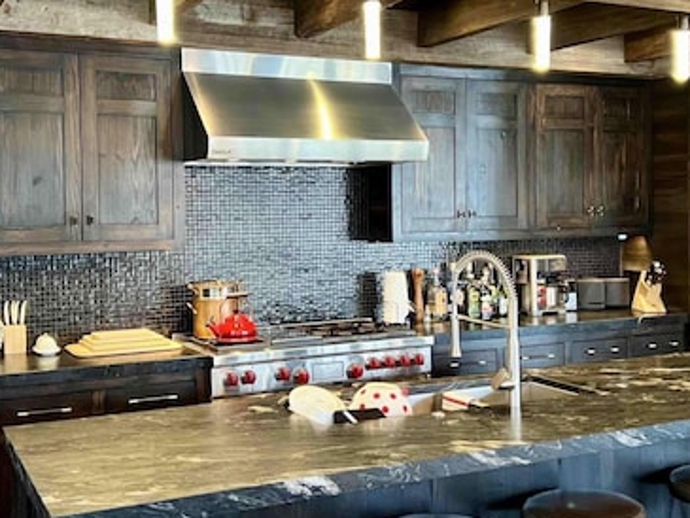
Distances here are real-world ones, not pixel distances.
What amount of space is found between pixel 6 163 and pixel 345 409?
227 cm

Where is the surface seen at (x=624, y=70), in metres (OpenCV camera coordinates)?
(1.81, -1.22, 5.77)

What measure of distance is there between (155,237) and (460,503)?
2.30 m

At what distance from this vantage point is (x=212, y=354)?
4308mm

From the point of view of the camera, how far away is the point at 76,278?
4.66 meters

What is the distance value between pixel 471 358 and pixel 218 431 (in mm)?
2586

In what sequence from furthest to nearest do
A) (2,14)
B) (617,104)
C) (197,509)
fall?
(617,104) > (2,14) > (197,509)

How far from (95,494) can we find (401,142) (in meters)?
3.07

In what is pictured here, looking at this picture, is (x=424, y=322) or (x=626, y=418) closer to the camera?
(x=626, y=418)

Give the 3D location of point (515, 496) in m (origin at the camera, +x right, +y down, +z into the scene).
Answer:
(0.56, 0.78, 2.98)

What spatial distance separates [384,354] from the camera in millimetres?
4736

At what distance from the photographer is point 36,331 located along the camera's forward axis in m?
4.57

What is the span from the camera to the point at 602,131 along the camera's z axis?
19.2ft

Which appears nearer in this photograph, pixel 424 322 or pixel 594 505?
pixel 594 505

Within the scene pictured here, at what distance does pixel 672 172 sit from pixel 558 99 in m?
0.95

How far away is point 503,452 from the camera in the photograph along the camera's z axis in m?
2.46

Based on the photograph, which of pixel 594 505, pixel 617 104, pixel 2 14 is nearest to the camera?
pixel 594 505

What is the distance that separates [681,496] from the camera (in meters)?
3.00

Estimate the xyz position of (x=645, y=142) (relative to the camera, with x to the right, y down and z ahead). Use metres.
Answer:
(2.03, -0.79, 6.03)

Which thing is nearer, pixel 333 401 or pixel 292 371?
pixel 333 401

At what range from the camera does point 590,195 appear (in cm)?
583

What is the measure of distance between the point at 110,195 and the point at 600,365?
245cm

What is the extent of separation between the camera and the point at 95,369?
160 inches
